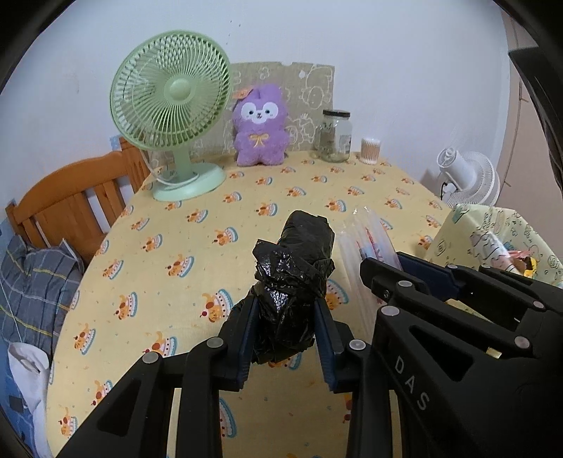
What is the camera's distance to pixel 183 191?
0.384 meters

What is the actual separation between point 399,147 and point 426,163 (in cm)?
17.2

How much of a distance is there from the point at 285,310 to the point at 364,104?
0.680 m

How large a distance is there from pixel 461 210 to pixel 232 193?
365 millimetres

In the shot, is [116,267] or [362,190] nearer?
[116,267]

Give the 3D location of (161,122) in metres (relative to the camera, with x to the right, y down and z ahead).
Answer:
(-0.186, -0.189, 0.251)

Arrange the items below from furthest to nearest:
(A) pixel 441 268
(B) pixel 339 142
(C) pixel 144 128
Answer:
(B) pixel 339 142 > (C) pixel 144 128 > (A) pixel 441 268

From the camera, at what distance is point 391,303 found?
8.4 cm

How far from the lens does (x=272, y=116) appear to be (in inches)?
17.79

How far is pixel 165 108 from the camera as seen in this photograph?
0.782 ft

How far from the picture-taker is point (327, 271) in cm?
13.2

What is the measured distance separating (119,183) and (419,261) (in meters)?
0.767

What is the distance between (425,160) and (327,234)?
83.2cm

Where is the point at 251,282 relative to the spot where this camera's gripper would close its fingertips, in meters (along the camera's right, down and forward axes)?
(-0.035, 0.004, 0.102)

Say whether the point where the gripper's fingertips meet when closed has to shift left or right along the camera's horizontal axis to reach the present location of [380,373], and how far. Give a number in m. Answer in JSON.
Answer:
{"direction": "right", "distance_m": 0.031}

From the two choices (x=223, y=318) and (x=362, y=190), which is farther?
(x=362, y=190)

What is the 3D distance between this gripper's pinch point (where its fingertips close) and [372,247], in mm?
68

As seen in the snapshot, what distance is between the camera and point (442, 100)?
0.512 meters

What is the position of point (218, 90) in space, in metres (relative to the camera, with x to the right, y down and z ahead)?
(-0.113, -0.269, 0.290)

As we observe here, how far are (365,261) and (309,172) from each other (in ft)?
1.276

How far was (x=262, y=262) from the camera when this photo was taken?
112 mm

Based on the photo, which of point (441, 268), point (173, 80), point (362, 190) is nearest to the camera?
point (441, 268)

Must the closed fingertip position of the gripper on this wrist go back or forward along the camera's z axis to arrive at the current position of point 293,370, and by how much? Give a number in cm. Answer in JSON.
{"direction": "forward", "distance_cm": 2.8}

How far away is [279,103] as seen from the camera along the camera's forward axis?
1.492 feet

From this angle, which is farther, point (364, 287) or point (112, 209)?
point (112, 209)

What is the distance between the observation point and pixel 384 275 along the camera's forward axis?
10.9cm

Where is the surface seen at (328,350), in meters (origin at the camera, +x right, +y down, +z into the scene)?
(0.017, 0.039, 0.075)
